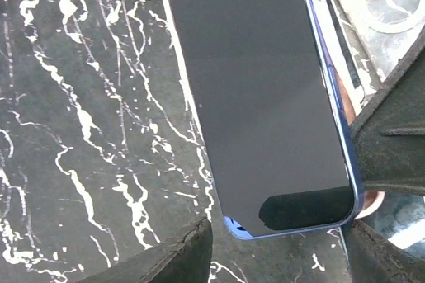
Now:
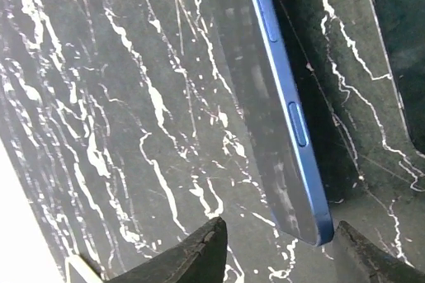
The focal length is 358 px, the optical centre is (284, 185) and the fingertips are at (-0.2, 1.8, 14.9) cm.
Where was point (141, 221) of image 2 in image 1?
[40, 235]
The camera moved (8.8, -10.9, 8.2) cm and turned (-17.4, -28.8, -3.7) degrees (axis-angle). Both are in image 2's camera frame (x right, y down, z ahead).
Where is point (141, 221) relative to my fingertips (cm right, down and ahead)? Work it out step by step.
In image 1: (40, 235)
Lens distortion: small
Corrected for the turn = (40, 235) rotated by (17.4, 28.8, 3.7) degrees = (251, 116)
Shift in x = 251 - 141 = 110 px
Pixels from centre = 251 - 284 = -33 px
Depth = (focal length · move right - pixels from centre · move ahead) / shift = (358 · 8.8 - (-33) · 8.2) / 110 = (3150.4 - (-270.6)) / 110 = 3421 / 110 = 31.1 cm
Right of the camera = (x - centre x) · depth / focal length = (141 - 284) · 31.1 / 358 = -12.4 cm
Down from the camera = (y - centre y) · depth / focal length = (221 - 185) · 31.1 / 358 = 3.1 cm
From the fingertips = (right, down, depth) - fingertips = (-12.4, 3.1, 31.1) - (-0.2, 1.8, 14.9) = (-12.2, 1.3, 16.2) cm
Would closing now pinch that exact spot? no
